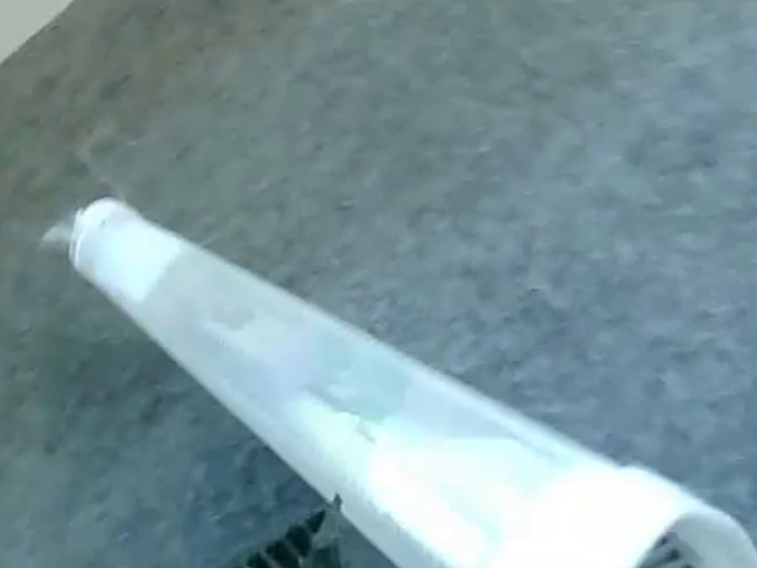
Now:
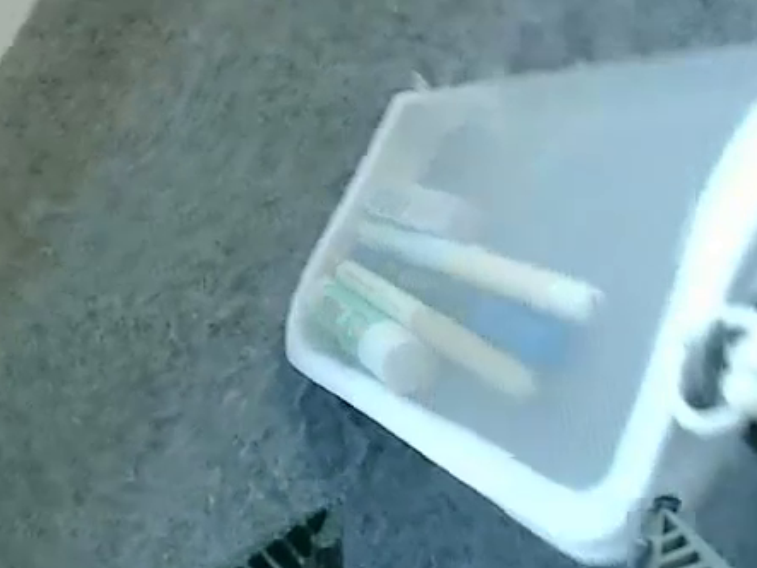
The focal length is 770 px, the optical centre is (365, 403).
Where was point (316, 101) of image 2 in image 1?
[421, 127]
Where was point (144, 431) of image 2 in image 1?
[138, 398]
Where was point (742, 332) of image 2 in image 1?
moved
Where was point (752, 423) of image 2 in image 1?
moved
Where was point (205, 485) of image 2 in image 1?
[186, 474]
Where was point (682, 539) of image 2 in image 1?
on the gripper
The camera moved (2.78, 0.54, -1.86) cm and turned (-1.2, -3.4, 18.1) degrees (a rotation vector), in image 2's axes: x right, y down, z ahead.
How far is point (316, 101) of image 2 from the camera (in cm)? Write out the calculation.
Match in image 1: (421, 127)
Lens distortion: small
Without the rotation = (421, 127) rotated by (1.2, 3.4, -18.1) degrees = (375, 97)
Shift in x = 375 - 316 = 59 px
Pixels from centre = 375 - 365 = 10 px
Depth = (focal length · move right - pixels from centre · move ahead) / shift = (770 · 2.78 - 10 · (-1.86)) / 59 = (2140.6 - (-18.6)) / 59 = 2159.2 / 59 = 36.6 cm
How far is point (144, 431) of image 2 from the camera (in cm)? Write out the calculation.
Match in image 1: (138, 398)
Lens distortion: small
Without the rotation = (138, 398) rotated by (1.2, 3.4, -18.1) degrees = (193, 445)
Shift in x = 193 - 144 = 49 px
Pixels from centre = 193 - 365 = -172 px
Depth = (focal length · move right - pixels from centre · move ahead) / shift = (770 · 2.78 - (-172) · (-1.86)) / 49 = (2140.6 - 319.92) / 49 = 1820.68 / 49 = 37.2 cm
